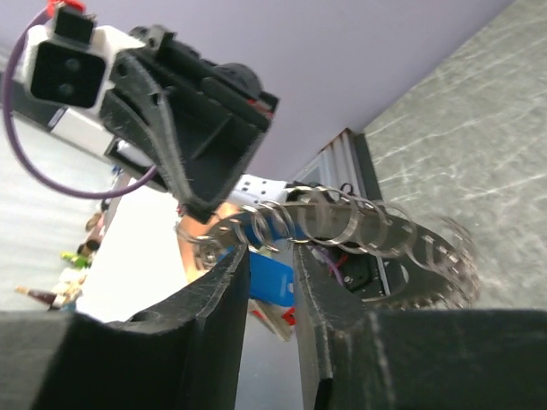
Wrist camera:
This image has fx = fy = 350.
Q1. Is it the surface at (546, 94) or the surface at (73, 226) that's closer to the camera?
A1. the surface at (546, 94)

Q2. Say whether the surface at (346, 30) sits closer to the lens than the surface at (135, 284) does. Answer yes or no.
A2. yes

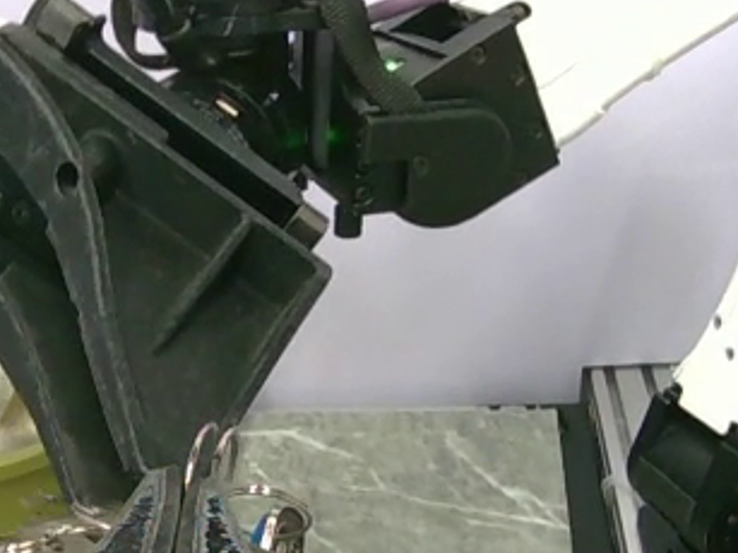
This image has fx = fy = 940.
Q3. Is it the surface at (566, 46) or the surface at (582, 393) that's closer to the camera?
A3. the surface at (566, 46)

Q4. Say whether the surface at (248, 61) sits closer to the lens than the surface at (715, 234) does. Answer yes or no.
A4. yes

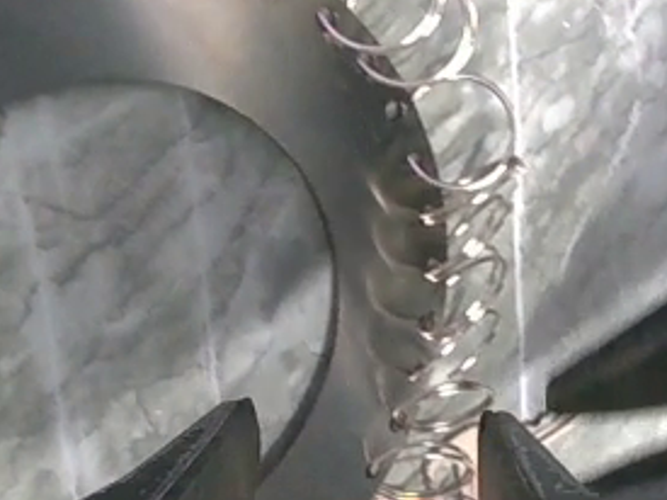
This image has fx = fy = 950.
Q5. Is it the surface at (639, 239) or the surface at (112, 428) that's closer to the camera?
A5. the surface at (112, 428)

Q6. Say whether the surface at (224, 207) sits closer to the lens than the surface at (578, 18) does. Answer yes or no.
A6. yes

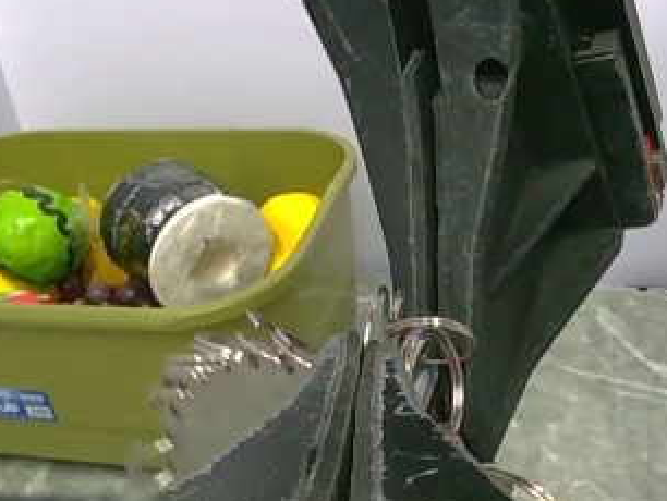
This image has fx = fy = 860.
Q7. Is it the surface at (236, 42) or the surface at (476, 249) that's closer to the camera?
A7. the surface at (476, 249)

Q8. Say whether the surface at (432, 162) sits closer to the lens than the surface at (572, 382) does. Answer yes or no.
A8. yes

